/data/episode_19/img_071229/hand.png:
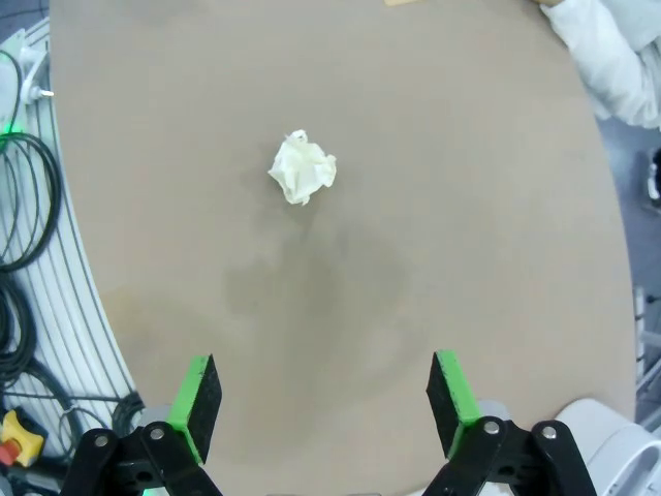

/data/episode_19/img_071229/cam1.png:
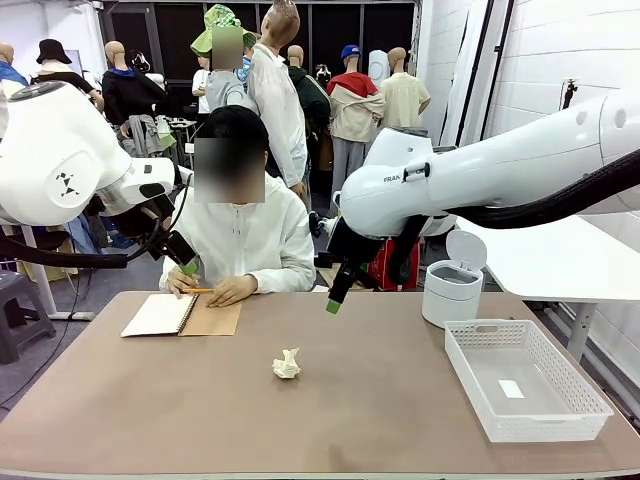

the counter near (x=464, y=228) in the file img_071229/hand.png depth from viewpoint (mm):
350
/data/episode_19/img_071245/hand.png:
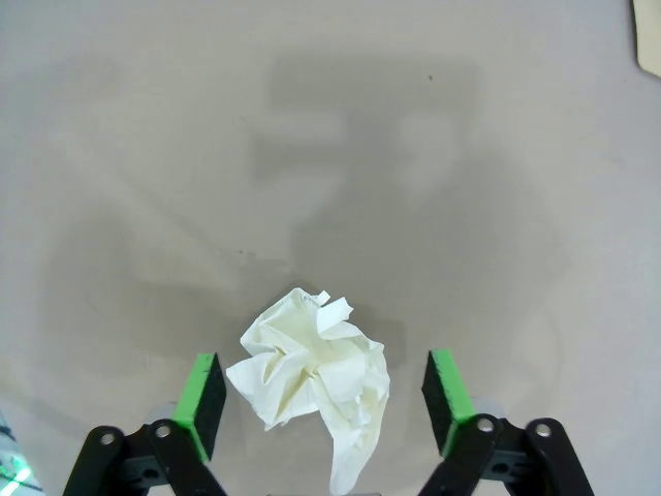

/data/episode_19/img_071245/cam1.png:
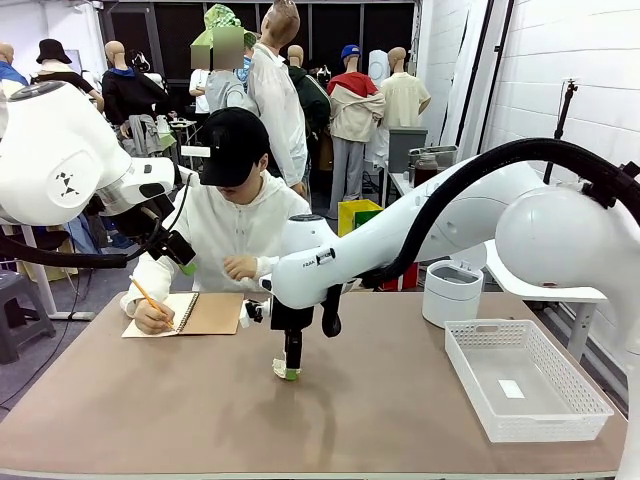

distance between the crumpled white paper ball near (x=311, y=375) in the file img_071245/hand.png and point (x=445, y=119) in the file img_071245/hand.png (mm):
107
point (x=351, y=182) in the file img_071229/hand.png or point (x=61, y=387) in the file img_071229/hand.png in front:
point (x=351, y=182) in the file img_071229/hand.png
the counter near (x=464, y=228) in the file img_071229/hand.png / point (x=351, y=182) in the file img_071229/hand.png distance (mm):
119
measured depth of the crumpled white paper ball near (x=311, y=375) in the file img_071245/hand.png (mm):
129
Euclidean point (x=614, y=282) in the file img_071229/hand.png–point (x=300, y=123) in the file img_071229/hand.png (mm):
414
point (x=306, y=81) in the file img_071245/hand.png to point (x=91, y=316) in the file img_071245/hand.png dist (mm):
147
